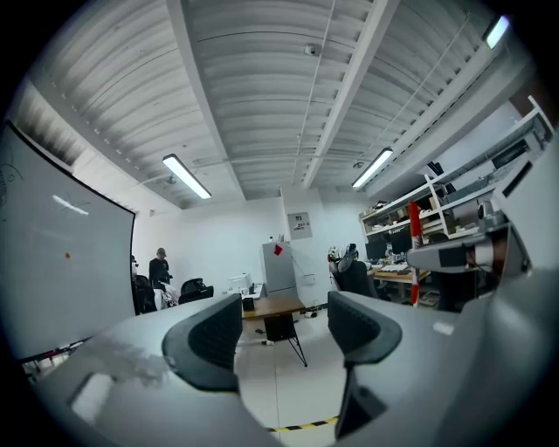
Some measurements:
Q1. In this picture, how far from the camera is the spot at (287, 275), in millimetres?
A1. Estimated at 2209 millimetres.

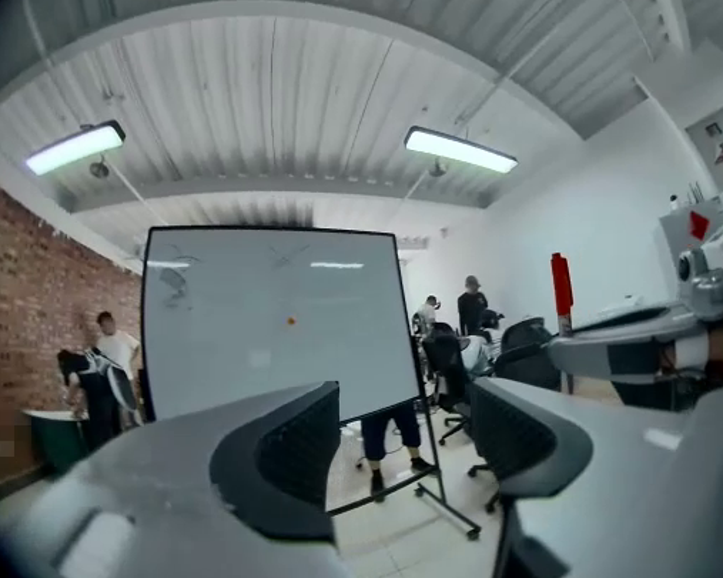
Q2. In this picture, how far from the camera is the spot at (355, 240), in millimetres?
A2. Estimated at 1051 millimetres.

